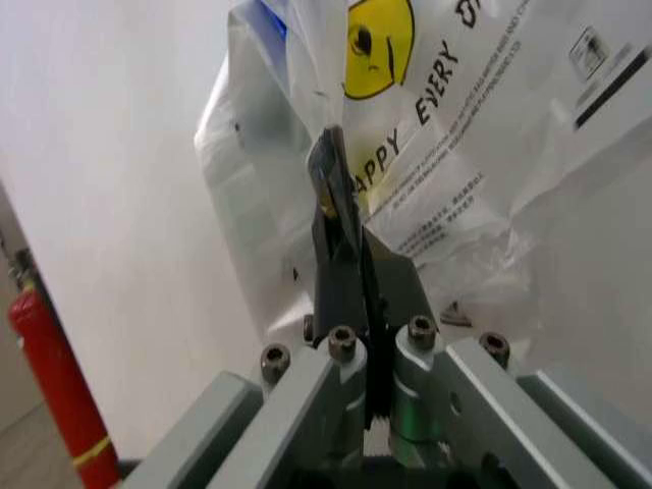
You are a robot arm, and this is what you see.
Depth estimate for the spot at [88, 187], please.
Answer:
24.4 inches
For this image, determine the depth of the spot at [68, 228].
Answer:
26.4 inches
whats closer to the camera the spot at [110, 73] or the spot at [493, 249]
Answer:
the spot at [493, 249]
between the spot at [127, 212] and the spot at [550, 329] which is further from camera
Answer:
the spot at [127, 212]
What's the distance from my viewpoint to the spot at [34, 103]?
Answer:
24.4 inches
How far do you reckon the spot at [493, 249] is from the spot at [88, 187]?
Answer:
26.8 inches
